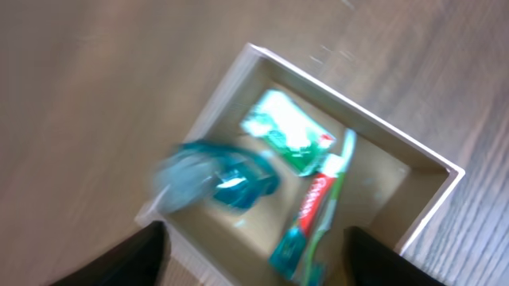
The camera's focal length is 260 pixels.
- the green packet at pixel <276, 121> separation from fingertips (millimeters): 195
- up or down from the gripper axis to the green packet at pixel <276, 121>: down
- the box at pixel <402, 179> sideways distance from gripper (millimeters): 156 to the right
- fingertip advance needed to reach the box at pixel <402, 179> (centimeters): 16
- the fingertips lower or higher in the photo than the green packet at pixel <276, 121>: lower
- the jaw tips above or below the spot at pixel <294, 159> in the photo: below
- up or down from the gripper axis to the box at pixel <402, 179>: down
